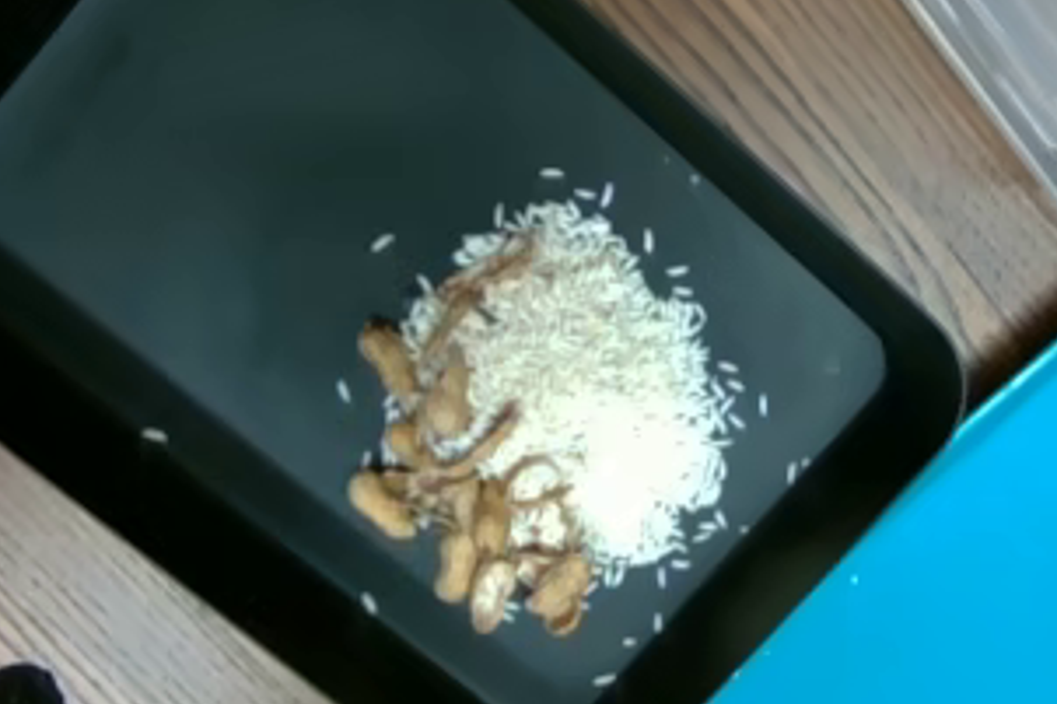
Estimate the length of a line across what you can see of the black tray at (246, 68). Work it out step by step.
Real size ≈ 19.5 cm
Edges: (143, 548), (603, 29)
Size in the image = √((603 - 143)² + (548 - 29)²) = 694 px
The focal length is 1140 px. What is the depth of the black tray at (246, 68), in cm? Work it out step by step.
Depth = focal length · real size / size in the image = 1140 · 19.5 / 694 = 32.0 cm
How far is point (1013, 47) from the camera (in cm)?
33.2
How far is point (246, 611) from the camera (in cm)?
32.1
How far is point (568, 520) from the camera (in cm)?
33.3
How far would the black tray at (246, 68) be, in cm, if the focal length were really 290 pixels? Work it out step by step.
Depth = focal length · real size / size in the image = 290 · 19.5 / 694 = 8.1 cm
